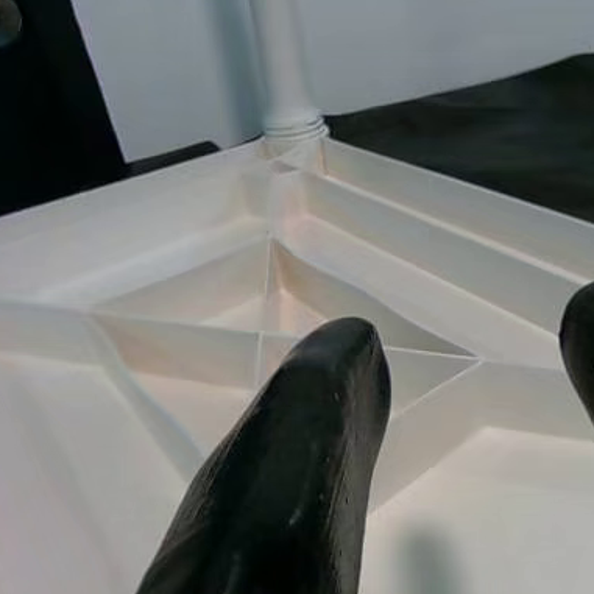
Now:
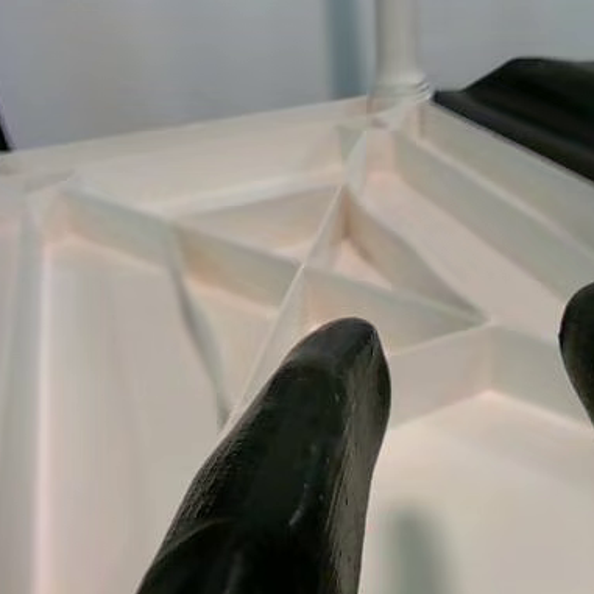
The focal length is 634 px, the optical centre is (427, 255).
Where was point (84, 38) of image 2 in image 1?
[187, 62]
